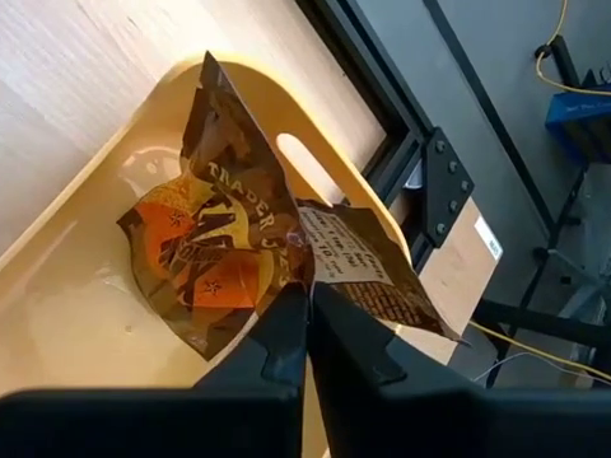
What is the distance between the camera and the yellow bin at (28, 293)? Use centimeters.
17.3cm
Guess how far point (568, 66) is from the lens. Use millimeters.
2457mm
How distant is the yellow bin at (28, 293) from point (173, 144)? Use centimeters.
9.6cm
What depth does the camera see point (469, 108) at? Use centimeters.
192.4cm
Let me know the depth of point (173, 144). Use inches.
8.1in
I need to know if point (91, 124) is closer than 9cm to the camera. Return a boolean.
false
